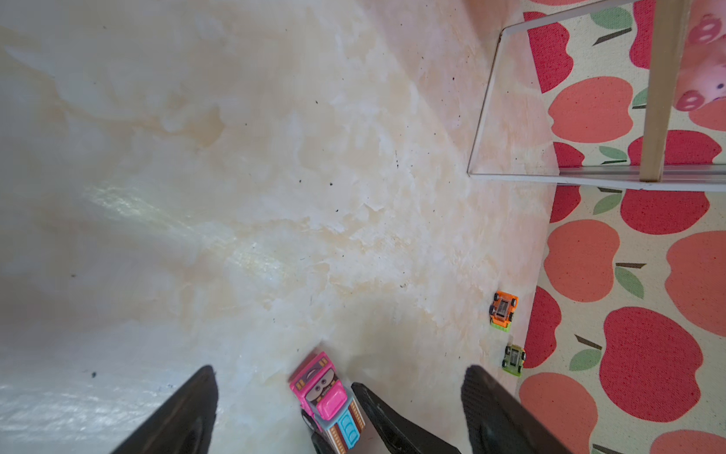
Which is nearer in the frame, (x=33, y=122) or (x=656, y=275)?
(x=33, y=122)

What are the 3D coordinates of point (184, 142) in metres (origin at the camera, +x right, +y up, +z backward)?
(-0.084, 0.037, -0.129)

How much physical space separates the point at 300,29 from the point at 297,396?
0.22 metres

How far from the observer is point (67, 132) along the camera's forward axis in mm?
99

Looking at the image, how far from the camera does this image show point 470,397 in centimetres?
9.6

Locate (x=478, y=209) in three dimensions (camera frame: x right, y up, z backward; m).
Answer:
(0.151, 0.023, -0.401)

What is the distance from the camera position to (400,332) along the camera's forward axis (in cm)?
28.9

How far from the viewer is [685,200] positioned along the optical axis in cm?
65.8

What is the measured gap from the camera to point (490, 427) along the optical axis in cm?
8.4

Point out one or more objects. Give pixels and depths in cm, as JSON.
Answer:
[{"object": "truck", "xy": [323, 397], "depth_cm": 19.1}]

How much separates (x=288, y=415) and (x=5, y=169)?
0.18 meters

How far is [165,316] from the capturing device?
0.434 feet

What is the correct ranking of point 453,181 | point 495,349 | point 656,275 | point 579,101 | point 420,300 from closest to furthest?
1. point 420,300
2. point 453,181
3. point 495,349
4. point 579,101
5. point 656,275

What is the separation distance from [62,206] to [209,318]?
7.7 centimetres

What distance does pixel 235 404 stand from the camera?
0.17 meters

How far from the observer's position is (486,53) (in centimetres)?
37.1

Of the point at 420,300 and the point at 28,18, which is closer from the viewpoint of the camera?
the point at 28,18

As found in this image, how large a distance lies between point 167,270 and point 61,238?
0.04 m
